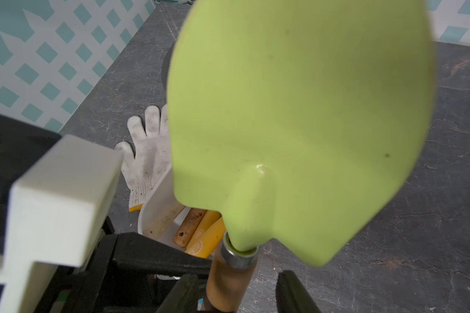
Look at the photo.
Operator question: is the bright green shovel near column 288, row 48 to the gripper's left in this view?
No.

